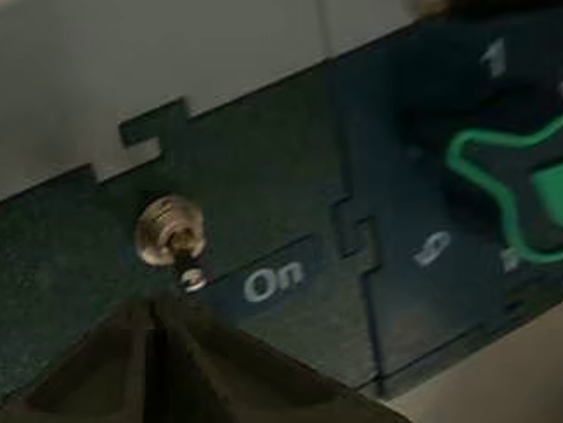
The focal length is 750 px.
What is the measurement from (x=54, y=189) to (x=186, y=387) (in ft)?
0.214

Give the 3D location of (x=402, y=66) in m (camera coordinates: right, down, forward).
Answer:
(0.028, -0.036, 0.195)

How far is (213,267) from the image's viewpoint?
18.6 cm

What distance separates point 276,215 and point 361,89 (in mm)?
37

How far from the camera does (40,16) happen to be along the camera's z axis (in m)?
0.141

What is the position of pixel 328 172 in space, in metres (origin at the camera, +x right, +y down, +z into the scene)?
(0.010, -0.010, 0.195)

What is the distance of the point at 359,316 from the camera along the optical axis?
0.720ft

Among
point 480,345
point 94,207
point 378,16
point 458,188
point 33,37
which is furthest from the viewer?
point 480,345

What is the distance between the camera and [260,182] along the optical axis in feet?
0.605

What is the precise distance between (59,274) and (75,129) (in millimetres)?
34

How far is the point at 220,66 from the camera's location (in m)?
0.167

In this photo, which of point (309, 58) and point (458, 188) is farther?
point (458, 188)

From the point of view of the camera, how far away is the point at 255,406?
0.092 meters

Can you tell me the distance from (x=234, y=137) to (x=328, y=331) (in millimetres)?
68

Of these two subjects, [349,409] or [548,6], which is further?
[548,6]

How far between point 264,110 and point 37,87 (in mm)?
55

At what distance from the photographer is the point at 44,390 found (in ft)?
0.297

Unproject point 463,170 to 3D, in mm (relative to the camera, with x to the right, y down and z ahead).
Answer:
(41, -10, 189)

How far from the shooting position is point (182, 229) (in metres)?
0.172

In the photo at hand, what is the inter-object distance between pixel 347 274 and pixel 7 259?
0.094 metres

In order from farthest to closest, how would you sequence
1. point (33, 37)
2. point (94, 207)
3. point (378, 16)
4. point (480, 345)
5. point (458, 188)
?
point (480, 345) → point (458, 188) → point (378, 16) → point (94, 207) → point (33, 37)

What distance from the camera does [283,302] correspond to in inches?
7.97

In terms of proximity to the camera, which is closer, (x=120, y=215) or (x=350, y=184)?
(x=120, y=215)
